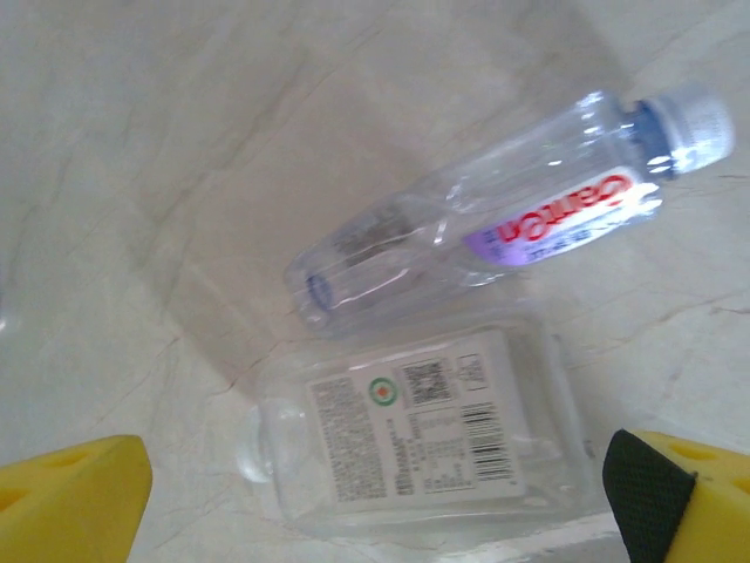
How would the fingertips need to move, in m along the camera axes x right, y down, z forward, to reach the bottle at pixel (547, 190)? Give x, y, z.
0.065, -0.069, 0.077

Assuming the axes x right, y down, z forward, what is the location of the white label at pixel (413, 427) in m relative to the camera?
0.018, 0.060, 0.191

